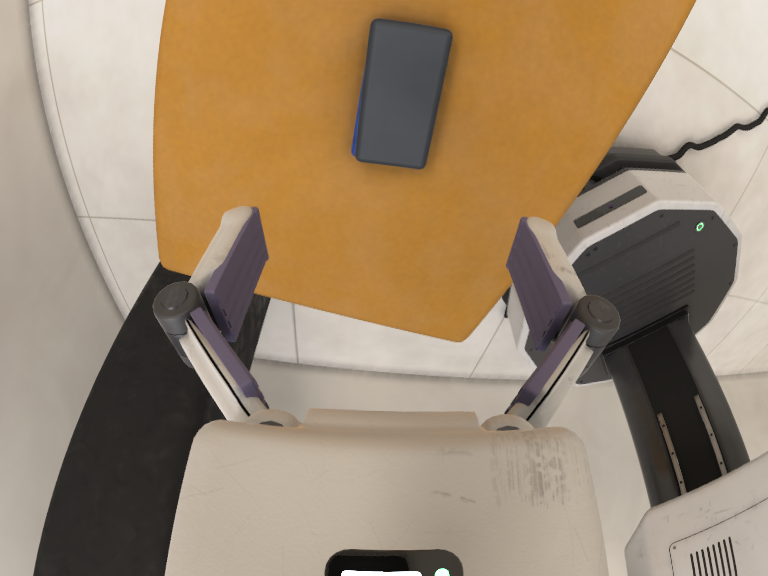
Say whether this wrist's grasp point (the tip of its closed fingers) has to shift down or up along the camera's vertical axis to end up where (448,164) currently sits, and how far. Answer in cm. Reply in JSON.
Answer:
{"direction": "up", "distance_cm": 7.2}

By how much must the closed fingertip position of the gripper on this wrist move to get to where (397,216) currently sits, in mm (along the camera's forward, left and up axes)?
(158, -9, 38)

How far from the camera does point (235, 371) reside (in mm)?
78

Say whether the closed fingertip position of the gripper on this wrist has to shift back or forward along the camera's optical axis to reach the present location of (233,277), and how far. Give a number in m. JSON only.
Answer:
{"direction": "back", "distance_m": 0.027}

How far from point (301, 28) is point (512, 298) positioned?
2.109 feet

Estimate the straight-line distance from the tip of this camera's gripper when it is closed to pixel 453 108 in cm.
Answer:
14.6

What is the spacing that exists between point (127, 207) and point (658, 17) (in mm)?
1035

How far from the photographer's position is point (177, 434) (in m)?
0.42

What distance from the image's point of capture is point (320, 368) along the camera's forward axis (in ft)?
3.93

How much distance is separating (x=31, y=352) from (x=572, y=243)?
3.984 feet

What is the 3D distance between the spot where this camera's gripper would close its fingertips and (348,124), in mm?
142

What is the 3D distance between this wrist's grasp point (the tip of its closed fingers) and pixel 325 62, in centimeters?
15.1

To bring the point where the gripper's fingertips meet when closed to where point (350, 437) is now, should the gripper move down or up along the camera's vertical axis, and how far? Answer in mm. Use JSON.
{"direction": "down", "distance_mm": 44}

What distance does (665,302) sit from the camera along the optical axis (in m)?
0.60

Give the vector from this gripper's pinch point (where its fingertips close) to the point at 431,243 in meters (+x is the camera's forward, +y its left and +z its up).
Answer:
(0.177, -0.039, 0.018)

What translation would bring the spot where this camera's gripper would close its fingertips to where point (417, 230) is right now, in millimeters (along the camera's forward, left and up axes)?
(167, -26, 28)

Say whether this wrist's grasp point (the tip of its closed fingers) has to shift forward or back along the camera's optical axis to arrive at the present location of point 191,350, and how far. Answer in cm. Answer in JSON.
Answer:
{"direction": "back", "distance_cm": 4.6}

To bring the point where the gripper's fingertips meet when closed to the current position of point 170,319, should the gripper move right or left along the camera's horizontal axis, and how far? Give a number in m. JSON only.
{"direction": "left", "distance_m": 0.060}

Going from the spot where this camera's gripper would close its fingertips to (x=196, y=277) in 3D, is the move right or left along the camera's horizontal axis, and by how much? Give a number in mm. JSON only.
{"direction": "left", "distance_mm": 58}

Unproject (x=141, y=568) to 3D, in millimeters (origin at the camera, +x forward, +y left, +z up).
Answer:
(281, 295, -341)
